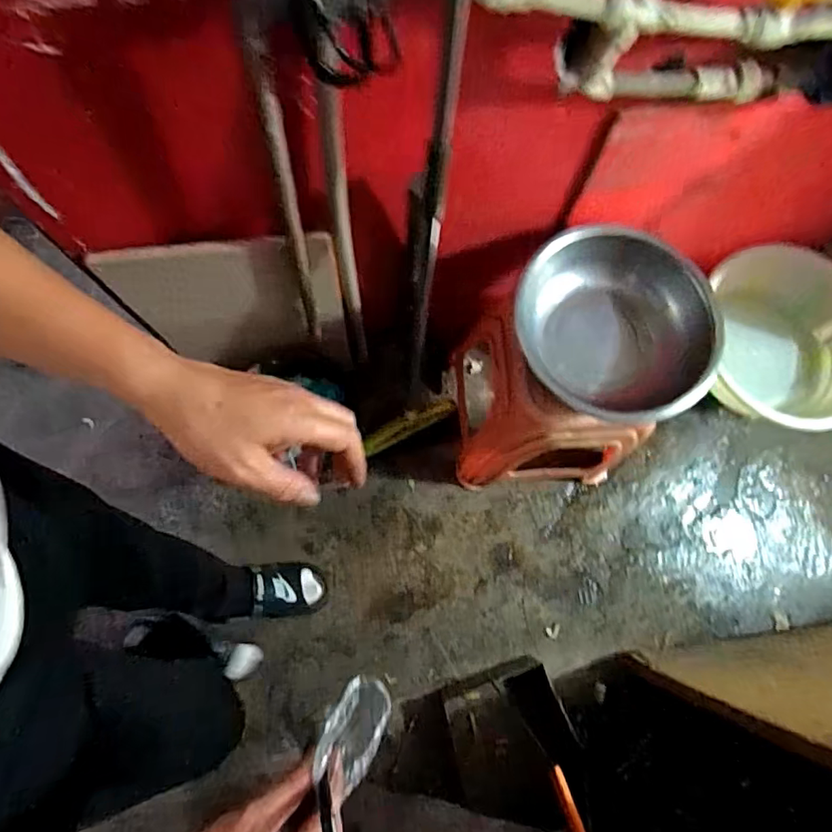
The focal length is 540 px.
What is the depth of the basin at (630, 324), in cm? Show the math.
Endpoints: (513, 321), (723, 321)
Physical size ≈ 35.5 cm
Apparent size = 723 − 513 = 210 px
Distance = focal length × physical size ÷ apparent size = 540 × 35.5 ÷ 210 = 91.3 cm
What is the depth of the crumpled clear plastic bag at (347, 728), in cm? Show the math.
Endpoints: (364, 675), (316, 784)
Physical size ≈ 10.0 cm
Apparent size = √((364 − 316)² + (784 − 675)²) = 119 px
Distance = focal length × physical size ÷ apparent size = 540 × 10.0 ÷ 119 = 45.4 cm
